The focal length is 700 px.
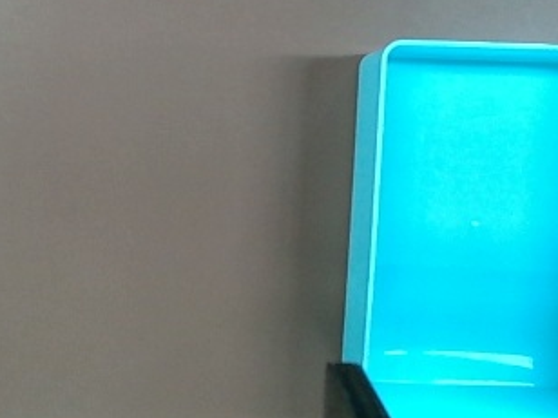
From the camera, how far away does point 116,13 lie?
0.577 m

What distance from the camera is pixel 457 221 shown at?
0.659m

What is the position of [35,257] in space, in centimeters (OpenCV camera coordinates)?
(-21.7, 4.5, 61.1)

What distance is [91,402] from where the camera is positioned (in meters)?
0.647

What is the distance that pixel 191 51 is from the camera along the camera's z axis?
1.946 feet

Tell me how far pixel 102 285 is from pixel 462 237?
324 millimetres

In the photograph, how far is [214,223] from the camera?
2.061 ft

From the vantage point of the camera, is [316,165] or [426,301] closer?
[316,165]

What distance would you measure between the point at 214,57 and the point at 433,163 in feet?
0.705

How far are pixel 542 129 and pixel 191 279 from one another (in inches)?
13.27

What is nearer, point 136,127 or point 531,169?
point 136,127

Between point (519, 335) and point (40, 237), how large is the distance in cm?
44.0

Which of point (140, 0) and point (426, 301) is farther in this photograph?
point (426, 301)

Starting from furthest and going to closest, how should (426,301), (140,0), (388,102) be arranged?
(426,301) → (388,102) → (140,0)

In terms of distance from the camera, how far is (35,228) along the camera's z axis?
1.988 ft

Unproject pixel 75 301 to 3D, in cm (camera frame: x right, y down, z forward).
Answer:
(-18.3, 8.3, 62.5)

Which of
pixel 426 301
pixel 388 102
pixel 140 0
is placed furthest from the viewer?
pixel 426 301

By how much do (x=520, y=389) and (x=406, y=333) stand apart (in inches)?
4.61

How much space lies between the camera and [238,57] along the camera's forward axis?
600 mm

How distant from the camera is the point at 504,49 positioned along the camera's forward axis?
575mm

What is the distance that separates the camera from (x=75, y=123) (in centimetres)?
59.1

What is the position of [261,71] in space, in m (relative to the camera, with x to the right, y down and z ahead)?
(-0.015, -0.120, 0.606)

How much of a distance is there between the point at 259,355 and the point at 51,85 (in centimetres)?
30.6
